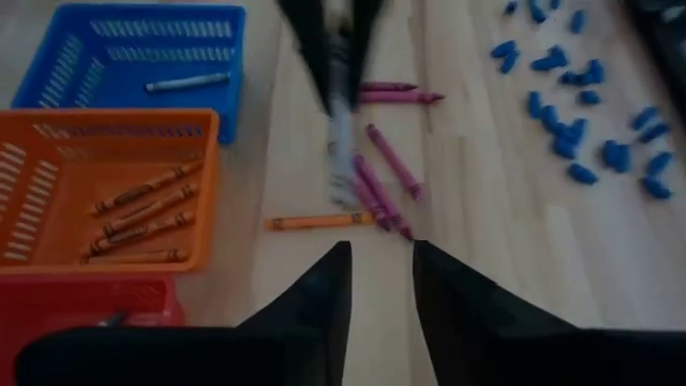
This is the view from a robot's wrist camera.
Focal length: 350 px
Distance the end effector must still advance to draw level with the orange paper-wrapped crayon at (158, 205)?
[A] 9.6 inches [B] 5.8 inches
Answer: B
Gripper needs to go left or right to reach the magenta crayon at (408, 181)?
[A] right [B] left
Answer: A
How much approach distance remains between the fingertips and the magenta crayon at (408, 181)?
[A] 7.0 inches [B] 13.8 inches
Answer: A
How much lateral travel brings the tool tip in line with the orange paper-wrapped crayon at (158, 205)?
[A] 6.1 inches right [B] 6.1 inches left
Answer: B
